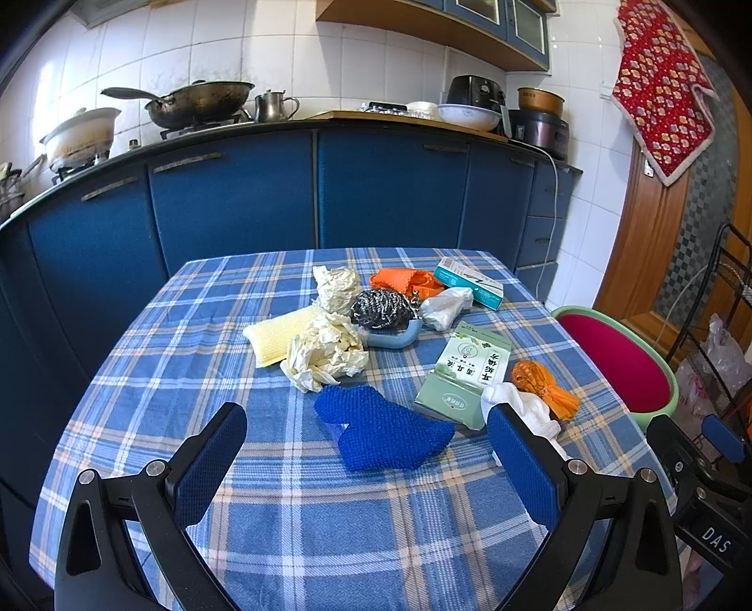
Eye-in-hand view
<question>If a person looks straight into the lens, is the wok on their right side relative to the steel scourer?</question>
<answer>yes</answer>
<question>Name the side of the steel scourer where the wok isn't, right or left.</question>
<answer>right</answer>
